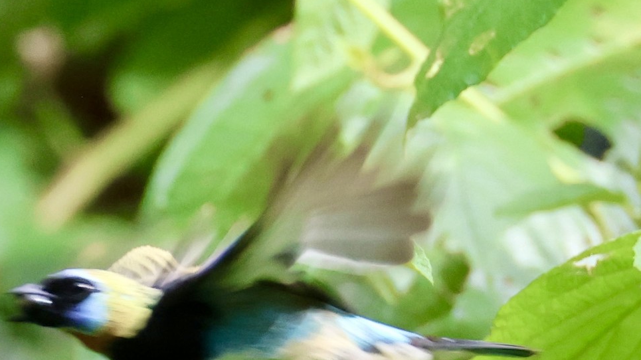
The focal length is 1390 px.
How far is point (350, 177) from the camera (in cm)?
30.8
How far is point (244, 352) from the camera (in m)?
0.349
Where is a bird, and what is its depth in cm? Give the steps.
Pixel: (262, 296)
Edge pixels: (18, 320), (529, 348)
Size in the image = sqrt((529 - 18)^2 + (348 - 320)^2) = 512 px
Physical size: about 12.6 cm
Depth = focal length * physical size / size in the image = 1390 * 12.6 / 512 = 34.2 cm
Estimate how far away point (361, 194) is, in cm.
31.2
